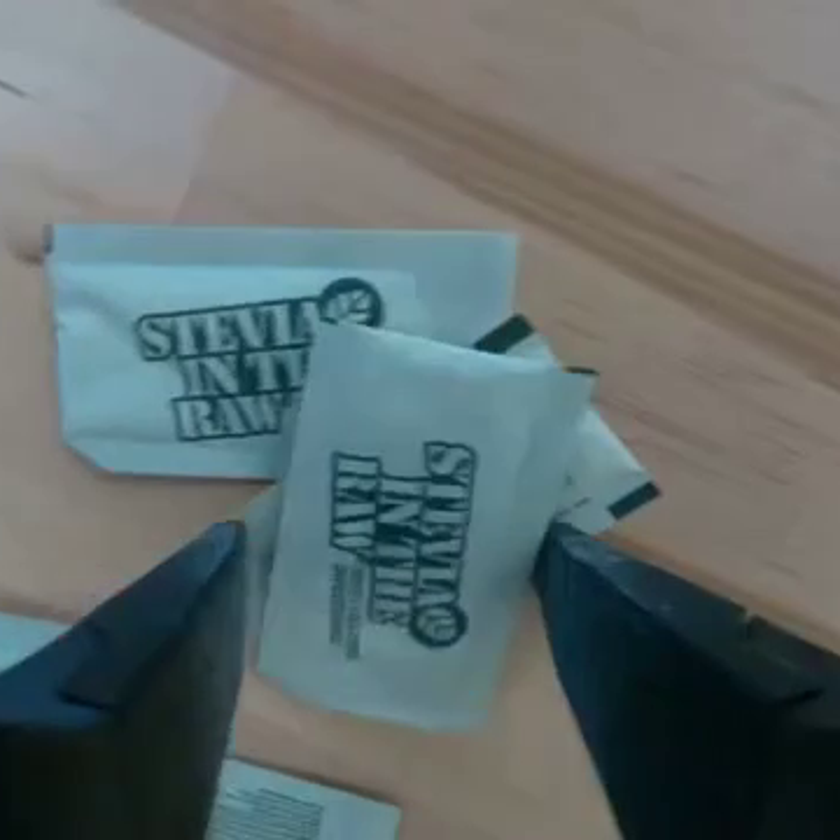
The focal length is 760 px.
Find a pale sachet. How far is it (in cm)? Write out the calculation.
Pixel: (430, 463)
Endpoints: (284, 500), (534, 556)
Size in the image = √((534 - 284)² + (556 - 500)²) = 256 px
Physical size ≈ 3.4 cm
Distance = focal length · physical size / size in the image = 760 · 3.4 / 256 = 10.1 cm
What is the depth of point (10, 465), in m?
0.11
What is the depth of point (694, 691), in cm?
6.9
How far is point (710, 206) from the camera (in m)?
0.09
